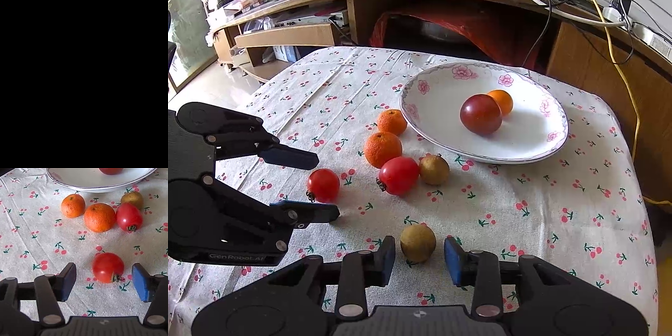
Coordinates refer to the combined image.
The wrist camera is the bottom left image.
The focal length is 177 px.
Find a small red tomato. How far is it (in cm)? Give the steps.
Position in the image: (108, 267)
Edge pixels: (92, 268), (124, 268)
Size in the image = 124 - 92 = 32 px
Actual size ≈ 2.8 cm
Depth = focal length · actual size / size in the image = 177 · 2.8 / 32 = 15.5 cm
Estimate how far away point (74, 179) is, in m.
0.255
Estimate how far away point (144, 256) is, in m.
0.173
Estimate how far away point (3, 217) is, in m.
0.228
